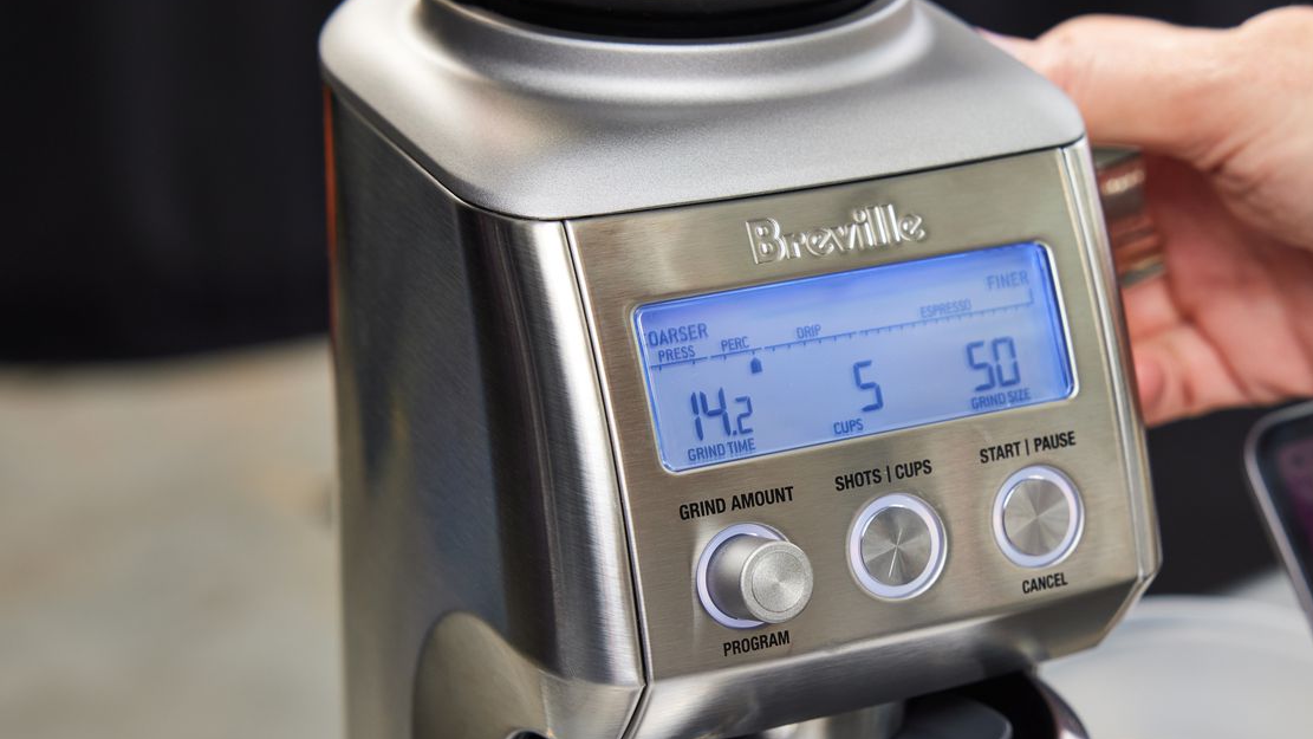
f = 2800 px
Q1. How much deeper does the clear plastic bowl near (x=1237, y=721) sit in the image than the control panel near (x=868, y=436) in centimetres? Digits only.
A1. 33.3

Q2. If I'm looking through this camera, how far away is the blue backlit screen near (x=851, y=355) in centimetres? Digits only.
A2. 57.0

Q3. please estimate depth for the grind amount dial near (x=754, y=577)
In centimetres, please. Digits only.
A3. 55.3

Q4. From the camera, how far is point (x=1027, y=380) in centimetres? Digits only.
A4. 58.7

